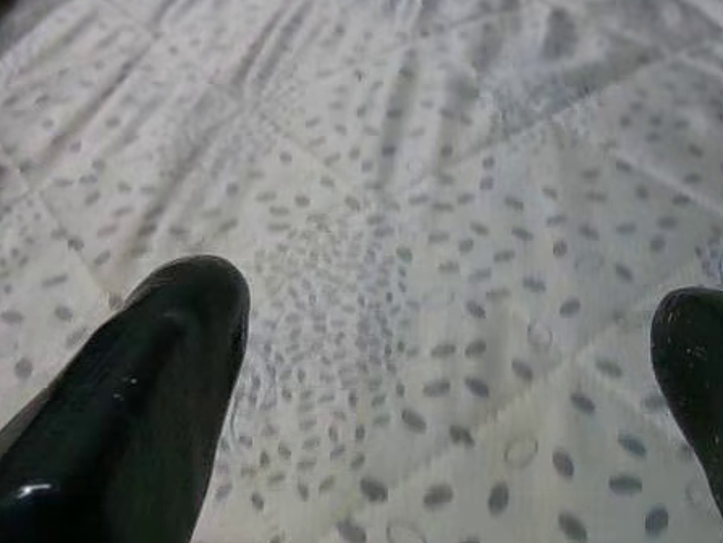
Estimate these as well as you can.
Prompt: I'd like to know the distance between the surface at 146,113 and the surface at 403,534.
Response: 23.9 cm

Prompt: Can you tell me whether the surface at 403,534 or the surface at 146,113 is closer to the camera?
Response: The surface at 403,534

Prompt: Is the surface at 448,143 further back in the scene than the surface at 487,36?
Response: No

Prompt: Tell me the distance from the camera to the surface at 424,88.
Response: 32.7 cm

Prompt: Is the camera more than 89 cm away from the surface at 638,29?
Response: No

Prompt: How far is the surface at 351,89 from where the picture was taken?
Response: 32.9 cm

Prompt: Kindly provide the distance between the surface at 487,36 and the surface at 638,29.
Response: 8.8 cm

